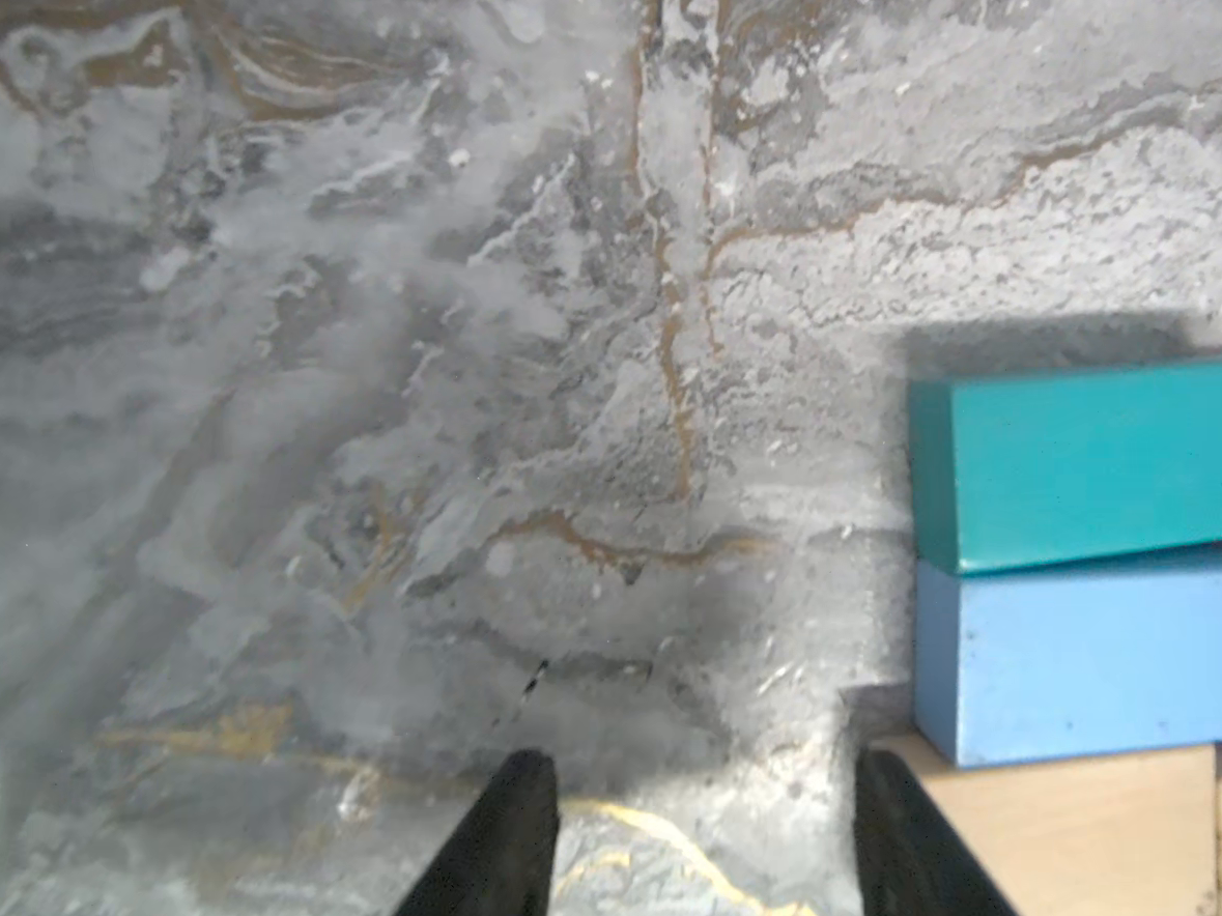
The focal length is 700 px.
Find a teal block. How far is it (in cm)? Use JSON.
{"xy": [1088, 457], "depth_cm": 11.4}
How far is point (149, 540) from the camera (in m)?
0.10
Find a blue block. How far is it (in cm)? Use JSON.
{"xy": [1088, 657], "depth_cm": 11.5}
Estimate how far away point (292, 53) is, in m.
0.10
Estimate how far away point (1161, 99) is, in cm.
13.0
